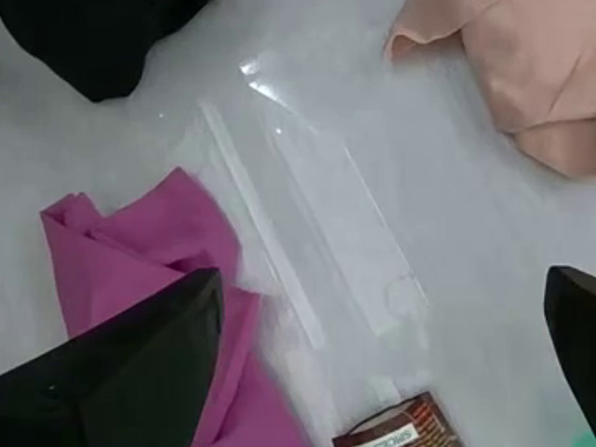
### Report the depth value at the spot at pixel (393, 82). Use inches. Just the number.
15.0

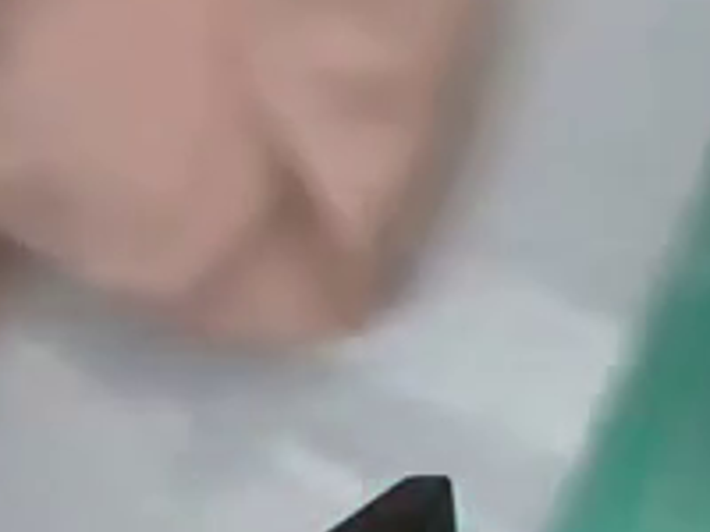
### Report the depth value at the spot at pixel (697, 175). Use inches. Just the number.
11.6

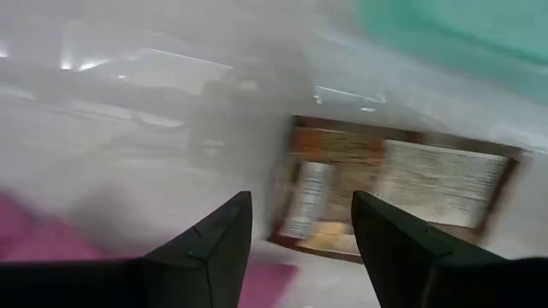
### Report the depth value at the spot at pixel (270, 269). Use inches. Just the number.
5.8

